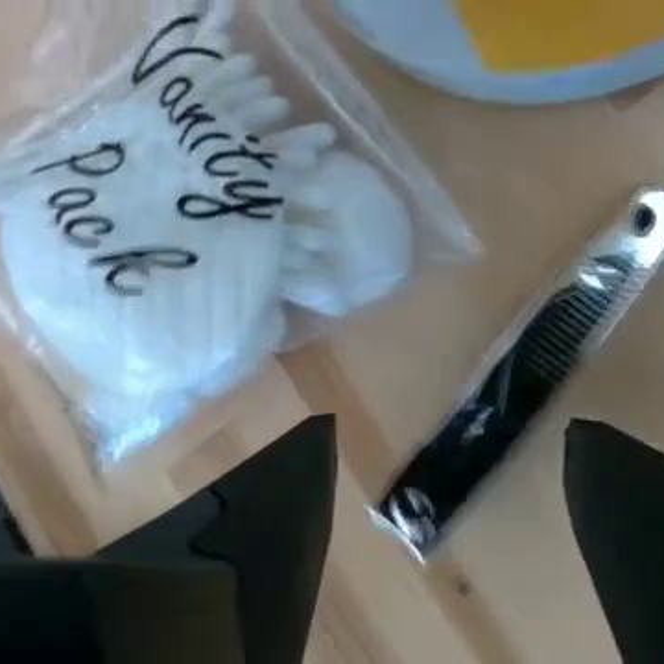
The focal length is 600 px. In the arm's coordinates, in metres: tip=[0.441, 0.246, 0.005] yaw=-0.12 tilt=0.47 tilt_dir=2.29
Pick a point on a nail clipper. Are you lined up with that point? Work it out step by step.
Nail clipper: pixel (532, 371)
Going straight down, the gripper lands at: (467, 423)
Offset right in the picture: about 0.012 m
Offset up in the picture: about 0.010 m
Picture right, in the arm's axes = (cos(yaw), sin(yaw)) = (cos(-0.12), sin(-0.12)) = (0.993, -0.120)
Picture up, in the arm's axes = (-sin(yaw), cos(yaw)) = (0.120, 0.993)
Move = offset right * picture right + offset up * picture up = 0.012 * (0.993, -0.120) + 0.010 * (0.120, 0.993) = (0.013, 0.008) m
Target = tip + move = (0.441, 0.246) + (0.013, 0.008) = (0.454, 0.254) m
Distance to move = sqrt(0.013^2 + 0.008^2) = 0.015 m
Lined up (within 0.02 m)? 0.015 < 0.02, so yes
